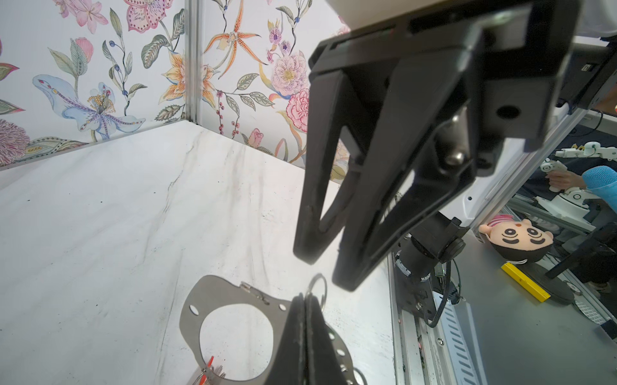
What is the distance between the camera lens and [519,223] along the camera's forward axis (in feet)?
1.938

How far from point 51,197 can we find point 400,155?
536 mm

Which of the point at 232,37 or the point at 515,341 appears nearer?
the point at 515,341

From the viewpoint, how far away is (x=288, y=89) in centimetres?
68.1

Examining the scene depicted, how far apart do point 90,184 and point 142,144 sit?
17.7cm

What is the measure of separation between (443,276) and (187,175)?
608 millimetres

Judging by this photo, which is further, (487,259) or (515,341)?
(487,259)

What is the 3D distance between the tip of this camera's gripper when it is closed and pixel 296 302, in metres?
0.010

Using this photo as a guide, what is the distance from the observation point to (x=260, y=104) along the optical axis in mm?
727

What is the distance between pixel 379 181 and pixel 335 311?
32.4 cm

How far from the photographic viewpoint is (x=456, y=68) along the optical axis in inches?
2.48

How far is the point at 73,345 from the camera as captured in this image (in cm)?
22.8

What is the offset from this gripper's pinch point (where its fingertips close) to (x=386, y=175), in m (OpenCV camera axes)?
(0.028, -0.055, -0.021)

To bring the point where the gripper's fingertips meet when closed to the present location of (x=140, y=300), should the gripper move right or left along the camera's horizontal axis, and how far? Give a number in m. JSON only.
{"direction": "left", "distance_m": 0.211}

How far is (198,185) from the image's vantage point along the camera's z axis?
0.488 meters

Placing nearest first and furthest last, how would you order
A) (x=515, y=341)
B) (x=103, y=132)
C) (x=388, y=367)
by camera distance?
(x=388, y=367) → (x=515, y=341) → (x=103, y=132)

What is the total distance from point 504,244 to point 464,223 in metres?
0.360

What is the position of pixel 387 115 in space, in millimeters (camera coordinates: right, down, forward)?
(29, -23, 75)

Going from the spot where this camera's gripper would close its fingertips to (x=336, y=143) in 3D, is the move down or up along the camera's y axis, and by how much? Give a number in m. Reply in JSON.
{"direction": "up", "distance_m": 0.069}

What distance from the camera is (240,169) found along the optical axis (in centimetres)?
58.8

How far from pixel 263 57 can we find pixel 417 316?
0.725 metres

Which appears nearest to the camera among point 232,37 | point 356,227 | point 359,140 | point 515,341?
point 356,227

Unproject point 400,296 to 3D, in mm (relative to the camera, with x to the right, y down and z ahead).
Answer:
(170, 185, 388)

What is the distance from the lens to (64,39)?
0.422 m

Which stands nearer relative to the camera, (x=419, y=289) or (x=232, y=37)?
(x=419, y=289)

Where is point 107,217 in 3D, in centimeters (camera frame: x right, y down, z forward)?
(-32.9, 4.7, 36.0)

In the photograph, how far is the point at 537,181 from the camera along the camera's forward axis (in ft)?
3.602
